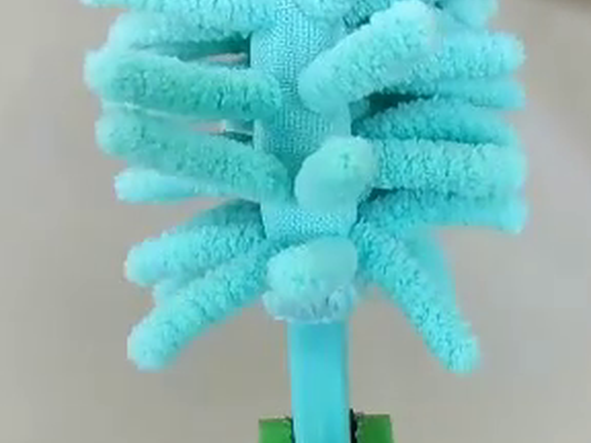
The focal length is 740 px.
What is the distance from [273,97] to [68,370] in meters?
0.337

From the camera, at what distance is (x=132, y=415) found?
394 mm

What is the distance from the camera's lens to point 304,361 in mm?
119

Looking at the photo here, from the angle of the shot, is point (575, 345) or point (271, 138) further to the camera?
point (575, 345)

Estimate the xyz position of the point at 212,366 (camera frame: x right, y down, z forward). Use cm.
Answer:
(-4.4, 7.6, 38.7)

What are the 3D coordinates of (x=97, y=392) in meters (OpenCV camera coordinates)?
(-0.111, 0.094, 0.397)

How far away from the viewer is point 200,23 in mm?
100

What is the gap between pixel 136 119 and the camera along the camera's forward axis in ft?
0.326

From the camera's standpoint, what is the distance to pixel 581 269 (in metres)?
0.362

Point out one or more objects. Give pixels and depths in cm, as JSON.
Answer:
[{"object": "duster", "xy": [294, 72], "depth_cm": 10.1}]

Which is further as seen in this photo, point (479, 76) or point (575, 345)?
point (575, 345)

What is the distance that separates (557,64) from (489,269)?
11.2 cm

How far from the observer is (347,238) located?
108mm

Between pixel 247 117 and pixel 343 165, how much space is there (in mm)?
15

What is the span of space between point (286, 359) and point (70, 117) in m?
0.175

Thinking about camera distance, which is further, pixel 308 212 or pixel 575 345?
pixel 575 345

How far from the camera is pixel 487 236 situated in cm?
36.8

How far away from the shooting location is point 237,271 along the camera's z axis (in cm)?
11.0
